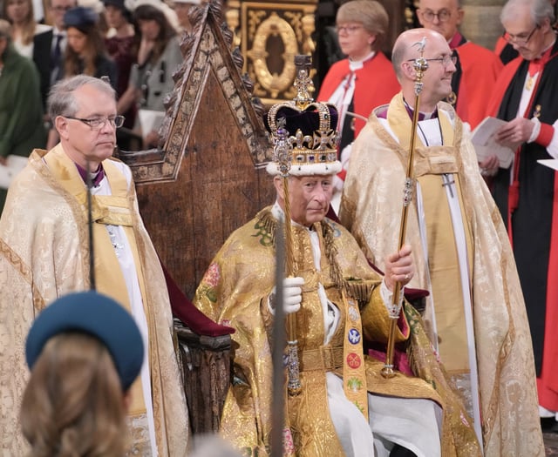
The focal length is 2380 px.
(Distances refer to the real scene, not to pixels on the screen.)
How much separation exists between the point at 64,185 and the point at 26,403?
4146mm

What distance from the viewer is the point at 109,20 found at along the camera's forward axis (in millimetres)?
16390

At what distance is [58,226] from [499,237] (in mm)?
2979

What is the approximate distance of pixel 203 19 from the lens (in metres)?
9.95

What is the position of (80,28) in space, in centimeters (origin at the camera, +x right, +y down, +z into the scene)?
(-122, -123, 1466)

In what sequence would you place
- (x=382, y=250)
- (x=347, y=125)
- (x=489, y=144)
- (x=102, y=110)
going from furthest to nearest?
(x=347, y=125) > (x=489, y=144) > (x=382, y=250) > (x=102, y=110)

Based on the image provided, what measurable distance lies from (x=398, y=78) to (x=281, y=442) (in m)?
6.88

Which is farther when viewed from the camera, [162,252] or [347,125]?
[347,125]

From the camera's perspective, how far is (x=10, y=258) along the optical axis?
8135mm

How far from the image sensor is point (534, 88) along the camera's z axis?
13175mm

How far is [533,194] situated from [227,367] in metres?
4.82

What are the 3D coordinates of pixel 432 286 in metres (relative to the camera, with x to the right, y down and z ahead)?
(0.68, 0.26, 10.58)

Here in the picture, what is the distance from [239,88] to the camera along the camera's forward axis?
33.6 feet

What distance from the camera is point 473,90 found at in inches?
591

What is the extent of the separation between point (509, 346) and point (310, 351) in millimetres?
1655

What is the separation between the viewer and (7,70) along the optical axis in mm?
13896

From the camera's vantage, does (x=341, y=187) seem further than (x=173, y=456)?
Yes

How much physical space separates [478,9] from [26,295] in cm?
1061

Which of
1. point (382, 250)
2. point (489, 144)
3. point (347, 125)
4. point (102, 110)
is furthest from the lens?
point (347, 125)

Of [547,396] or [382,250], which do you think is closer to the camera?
[382,250]

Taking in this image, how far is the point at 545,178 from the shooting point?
13.1 m

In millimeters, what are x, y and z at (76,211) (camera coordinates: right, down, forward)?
(-710, -61, 8345)

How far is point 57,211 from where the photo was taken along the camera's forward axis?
8278 mm
